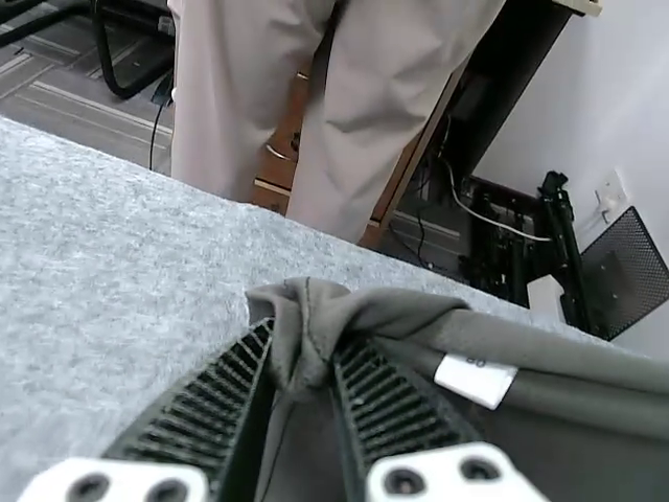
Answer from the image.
Q: The surface at (x=504, y=81) vs the surface at (x=88, y=363): is the first one nearer the camera? Return JSON.
A: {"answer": false}
Q: Looking at this photo, what's the depth of the surface at (x=514, y=100)? Answer in millimetres. Return JSON.
A: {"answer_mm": 1085}
Q: For this image, is the surface at (x=130, y=133) less than 3000 mm away from the camera? Return JSON.
A: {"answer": true}
